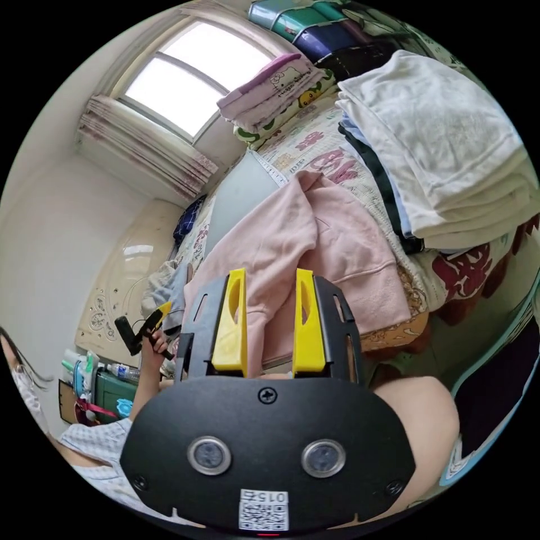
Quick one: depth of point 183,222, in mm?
1784
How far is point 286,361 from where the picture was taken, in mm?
277
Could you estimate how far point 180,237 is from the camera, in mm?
1778
